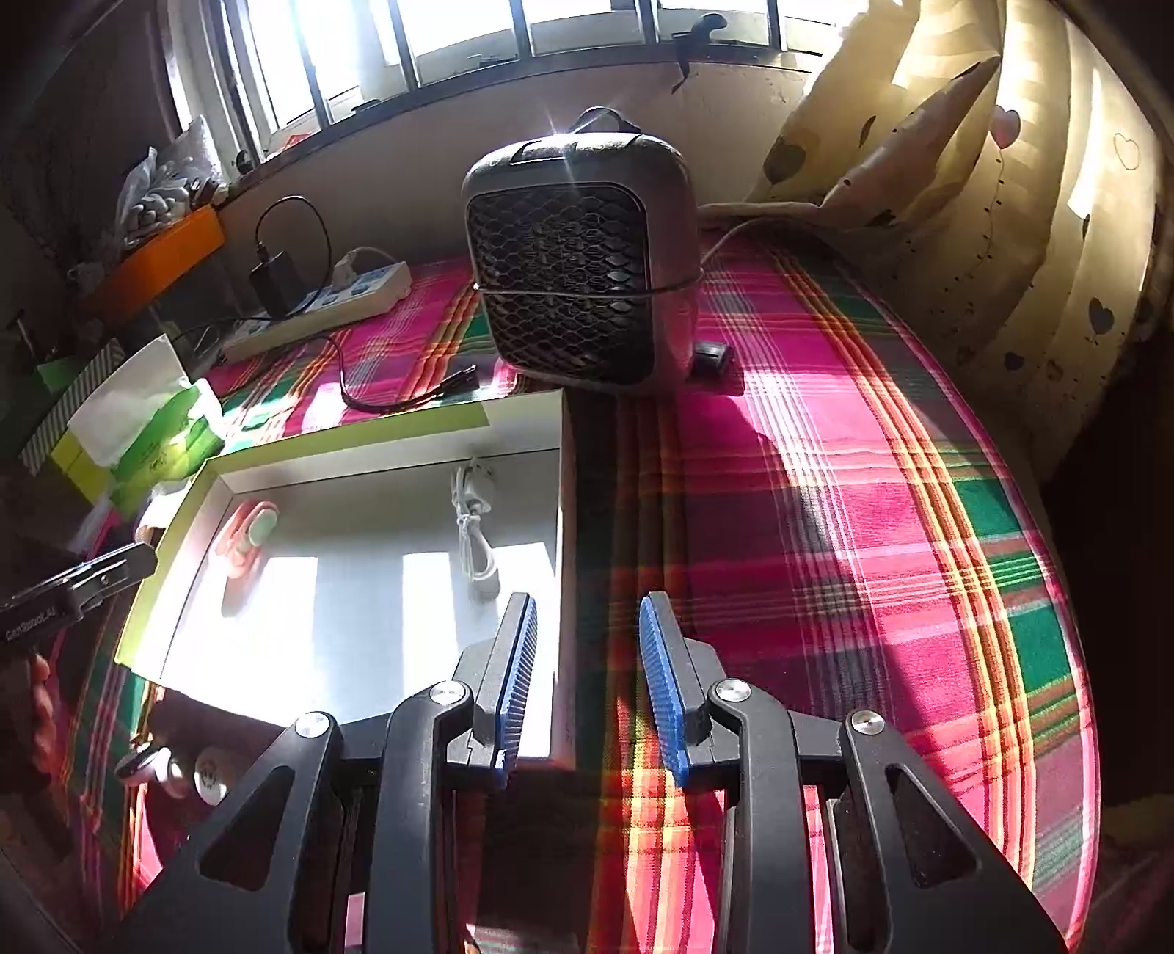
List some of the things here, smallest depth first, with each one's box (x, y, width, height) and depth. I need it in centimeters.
gray portable heater: [463, 108, 238, 285], 17.1 cm
white cardboard box: [116, 391, 459, 376], 17.8 cm
pink plastic clip: [213, 500, 67, 79], 19.5 cm
white coiled cable: [451, 459, 49, 141], 20.8 cm
black cable: [222, 334, 257, 81], 27.0 cm
white power strip: [222, 262, 190, 100], 36.4 cm
black power adapter: [249, 242, 59, 78], 36.5 cm

